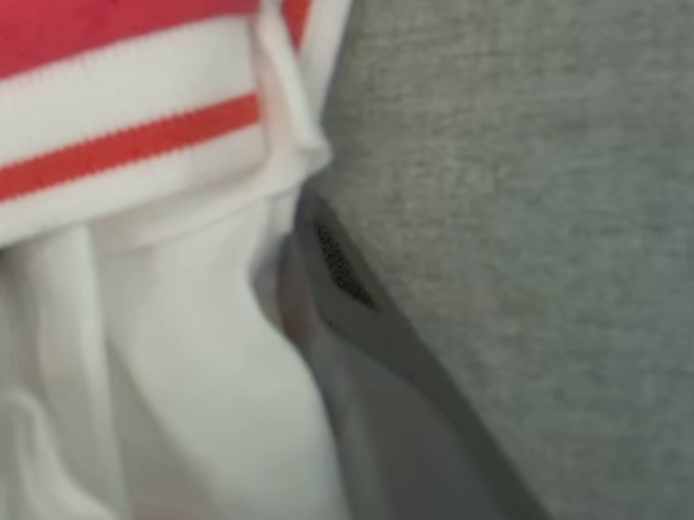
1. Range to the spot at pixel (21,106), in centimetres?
Approximately 7.8 cm
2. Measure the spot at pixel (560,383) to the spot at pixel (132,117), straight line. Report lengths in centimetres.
Approximately 5.3 cm
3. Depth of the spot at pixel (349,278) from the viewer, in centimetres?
Approximately 8.9 cm
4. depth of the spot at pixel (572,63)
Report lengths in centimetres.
Approximately 9.0 cm
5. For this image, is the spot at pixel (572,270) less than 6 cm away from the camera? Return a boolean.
False
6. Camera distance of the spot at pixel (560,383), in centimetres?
Approximately 9.4 cm
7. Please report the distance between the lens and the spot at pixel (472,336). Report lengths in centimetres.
Approximately 9.4 cm
